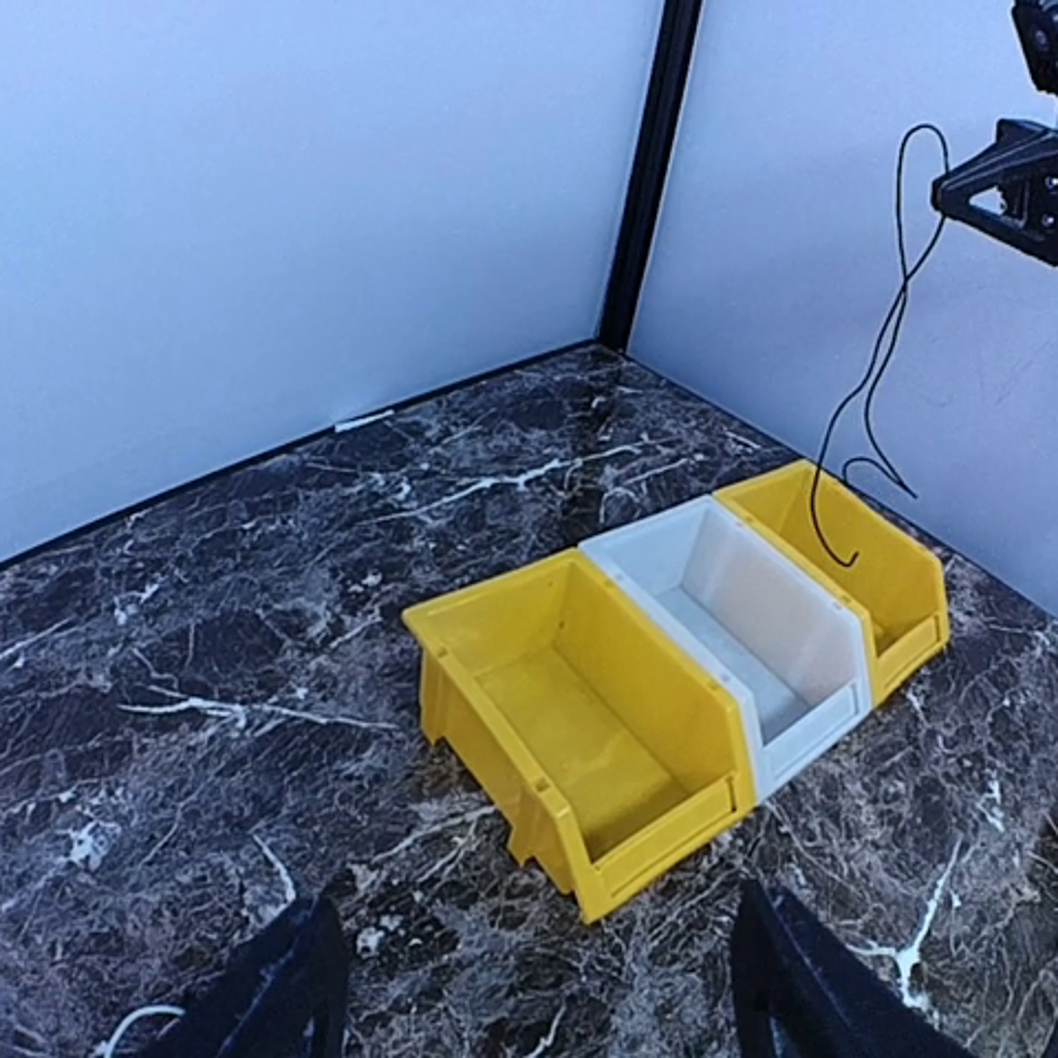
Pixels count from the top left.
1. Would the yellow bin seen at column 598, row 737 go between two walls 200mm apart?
yes
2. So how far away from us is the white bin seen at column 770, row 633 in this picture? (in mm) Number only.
491
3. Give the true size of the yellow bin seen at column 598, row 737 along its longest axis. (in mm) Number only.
180
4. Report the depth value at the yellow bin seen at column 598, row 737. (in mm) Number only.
439
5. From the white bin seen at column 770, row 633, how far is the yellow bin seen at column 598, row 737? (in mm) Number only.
143
